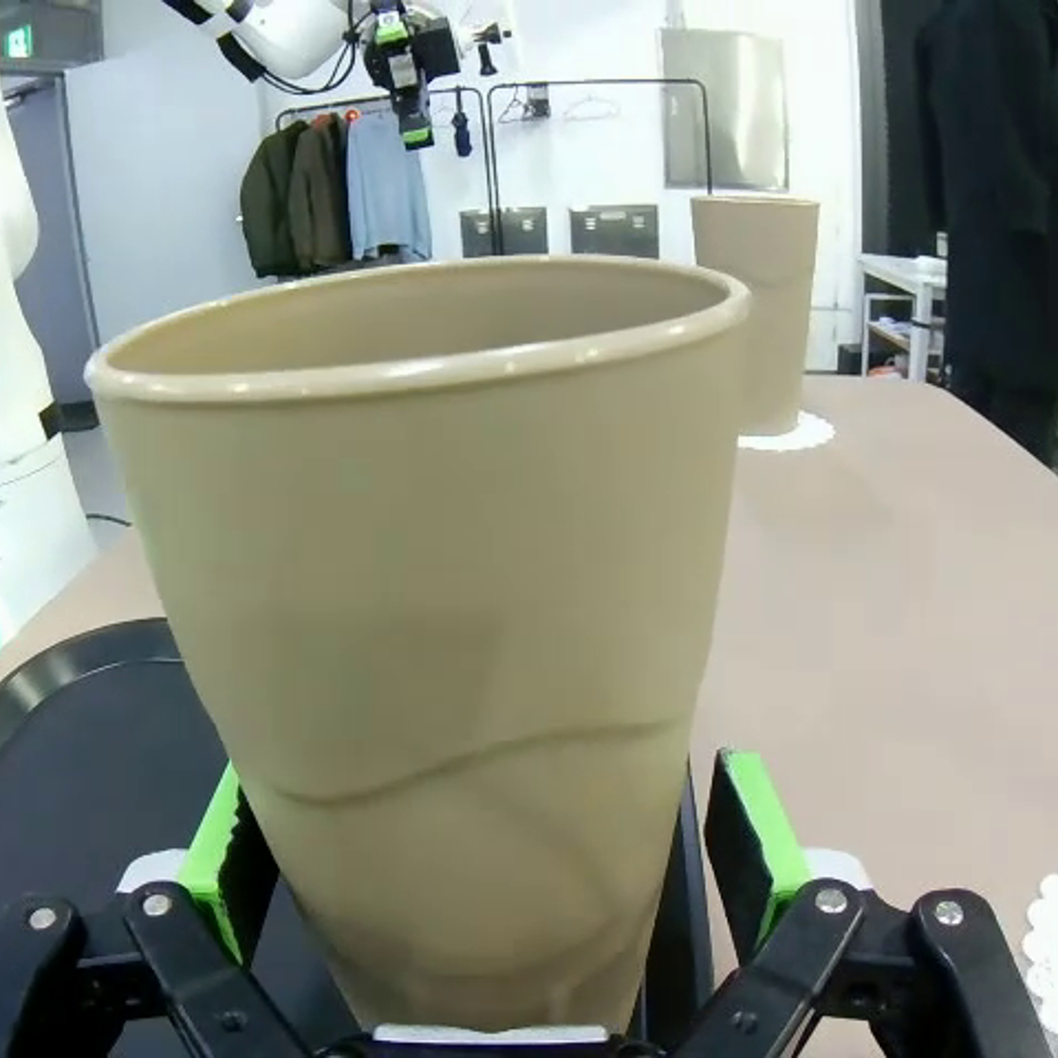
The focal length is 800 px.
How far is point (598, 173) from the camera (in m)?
3.502
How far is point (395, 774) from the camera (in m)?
0.080
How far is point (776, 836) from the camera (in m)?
0.105
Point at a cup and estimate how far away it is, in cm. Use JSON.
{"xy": [457, 640], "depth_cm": 7.0}
